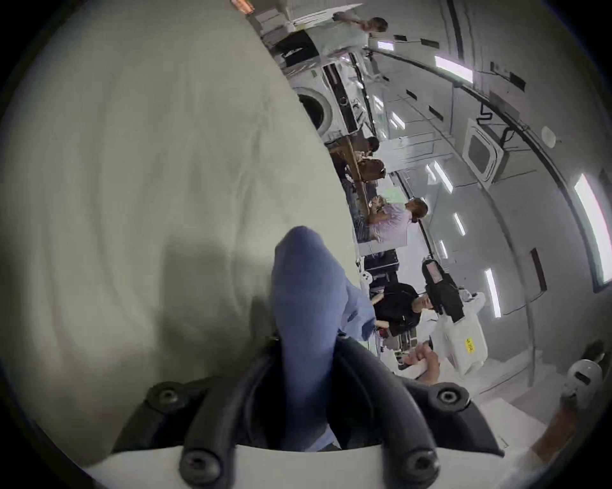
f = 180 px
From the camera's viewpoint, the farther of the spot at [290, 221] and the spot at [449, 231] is the spot at [449, 231].
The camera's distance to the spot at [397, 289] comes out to 1.62 m.
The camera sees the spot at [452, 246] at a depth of 5.00 m.
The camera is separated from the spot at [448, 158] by 5.46 m.
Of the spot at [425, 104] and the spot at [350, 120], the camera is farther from the spot at [425, 104].
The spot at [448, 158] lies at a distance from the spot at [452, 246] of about 3.76 m.
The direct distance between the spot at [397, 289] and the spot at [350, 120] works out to 1.56 m.
